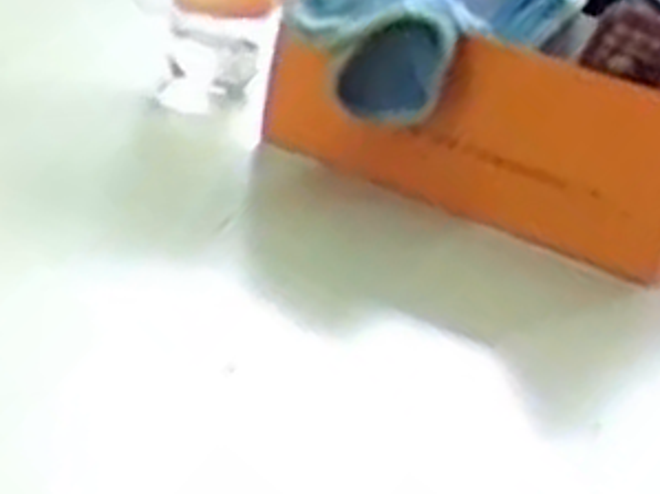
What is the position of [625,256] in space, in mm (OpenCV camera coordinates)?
(205, 8, 1260)

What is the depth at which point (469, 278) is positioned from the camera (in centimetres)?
116.8

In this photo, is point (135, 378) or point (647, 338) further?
point (647, 338)

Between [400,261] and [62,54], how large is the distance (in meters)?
0.349

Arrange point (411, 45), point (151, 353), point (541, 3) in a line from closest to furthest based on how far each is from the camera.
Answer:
1. point (151, 353)
2. point (411, 45)
3. point (541, 3)

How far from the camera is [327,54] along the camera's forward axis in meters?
1.152

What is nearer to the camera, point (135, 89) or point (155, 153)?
point (155, 153)

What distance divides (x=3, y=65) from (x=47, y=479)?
0.487 m

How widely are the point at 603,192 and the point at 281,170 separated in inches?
8.43

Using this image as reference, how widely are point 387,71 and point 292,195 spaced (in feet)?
0.366

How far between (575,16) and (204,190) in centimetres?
33.0

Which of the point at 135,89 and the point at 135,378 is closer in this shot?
the point at 135,378

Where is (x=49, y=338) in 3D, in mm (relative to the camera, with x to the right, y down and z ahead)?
(-150, 49, 927)

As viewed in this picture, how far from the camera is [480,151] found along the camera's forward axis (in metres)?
1.184

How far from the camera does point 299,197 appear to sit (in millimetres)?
1203

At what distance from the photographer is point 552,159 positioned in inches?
46.22

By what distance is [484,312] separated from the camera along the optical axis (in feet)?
3.844

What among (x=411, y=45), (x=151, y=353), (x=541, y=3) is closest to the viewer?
(x=151, y=353)

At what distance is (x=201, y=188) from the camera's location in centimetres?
112.9

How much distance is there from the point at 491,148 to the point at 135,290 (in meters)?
0.364

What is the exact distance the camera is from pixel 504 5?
126.8 centimetres

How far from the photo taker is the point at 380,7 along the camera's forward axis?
3.754 ft

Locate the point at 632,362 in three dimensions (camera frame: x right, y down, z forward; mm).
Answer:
(190, 74, 1136)
